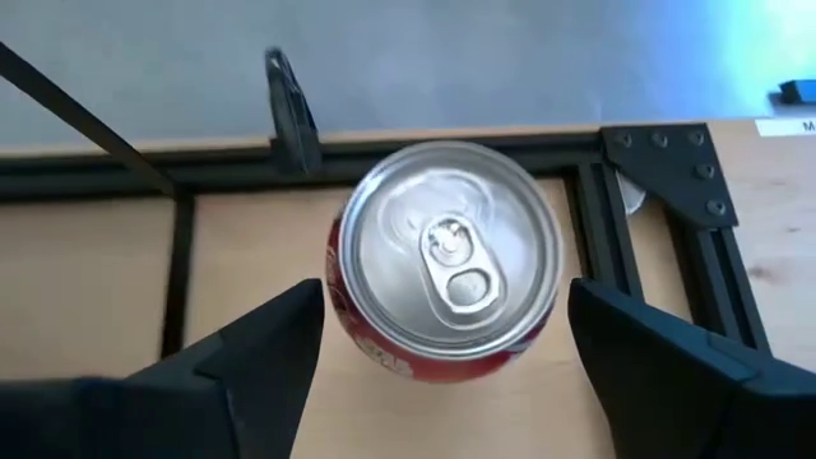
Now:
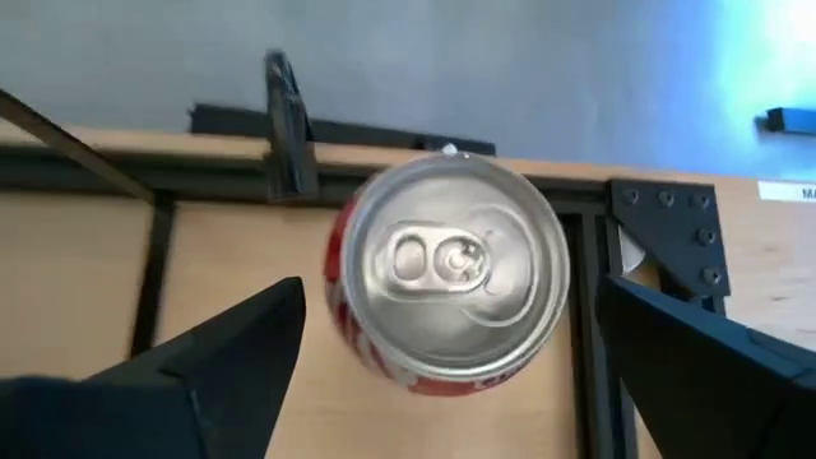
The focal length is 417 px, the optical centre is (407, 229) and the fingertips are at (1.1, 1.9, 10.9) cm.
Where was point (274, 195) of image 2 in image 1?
[283, 176]
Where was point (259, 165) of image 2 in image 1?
[267, 151]
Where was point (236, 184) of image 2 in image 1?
[248, 171]
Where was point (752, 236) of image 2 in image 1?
[758, 173]
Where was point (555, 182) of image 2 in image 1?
[548, 137]
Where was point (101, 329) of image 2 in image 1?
[135, 322]
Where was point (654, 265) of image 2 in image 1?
[657, 203]
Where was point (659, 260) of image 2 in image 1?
[661, 197]
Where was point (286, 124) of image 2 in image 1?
[288, 111]
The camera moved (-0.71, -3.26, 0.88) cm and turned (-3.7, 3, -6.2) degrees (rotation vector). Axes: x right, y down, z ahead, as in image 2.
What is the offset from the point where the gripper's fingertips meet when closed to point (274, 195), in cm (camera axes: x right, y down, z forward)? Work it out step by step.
Same point in image 1: (283, 176)
Lens distortion: small
Corrected for the turn = (283, 176) rotated by (3.7, -3, 6.2) degrees = (265, 133)
Disparity in y = 133 - 195 = -62 px
Pixels from centre = 133 - 229 = -96 px
Depth = (focal length · move down - pixels from centre · move ahead) / disparity = (417 · (-3.26) - (-96) · 0.88) / (-62) = (-1359.42 - (-84.48)) / (-62) = -1274.94 / (-62) = 20.6 cm
Right of the camera = (x - centre x) · depth / focal length = (274 - 407) · 20.6 / 417 = -6.6 cm
Down from the camera = (y - centre y) · depth / focal length = (195 - 229) · 20.6 / 417 = -1.7 cm
Offset = (right, down, depth) - fingertips = (-6.6, -1.7, 20.6) - (1.1, 1.9, 10.9) = (-7.7, -3.6, 9.7) cm
Would closing now pinch that exact spot? no
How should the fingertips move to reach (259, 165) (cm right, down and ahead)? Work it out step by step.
Same point in image 1: (267, 151)
Lens distortion: small
Corrected for the turn = (267, 151) rotated by (3.7, -3, 6.2) degrees = (251, 105)
Disparity in y = 105 - 165 = -60 px
Pixels from centre = 105 - 229 = -124 px
Depth = (focal length · move down - pixels from centre · move ahead) / disparity = (417 · (-3.26) - (-124) · 0.88) / (-60) = (-1359.42 - (-109.12)) / (-60) = -1250.3 / (-60) = 20.8 cm
Right of the camera = (x - centre x) · depth / focal length = (259 - 407) · 20.8 / 417 = -7.4 cm
Down from the camera = (y - centre y) · depth / focal length = (165 - 229) · 20.8 / 417 = -3.2 cm
Offset = (right, down, depth) - fingertips = (-7.4, -3.2, 20.8) - (1.1, 1.9, 10.9) = (-8.5, -5.1, 9.9) cm
Would closing now pinch that exact spot? no
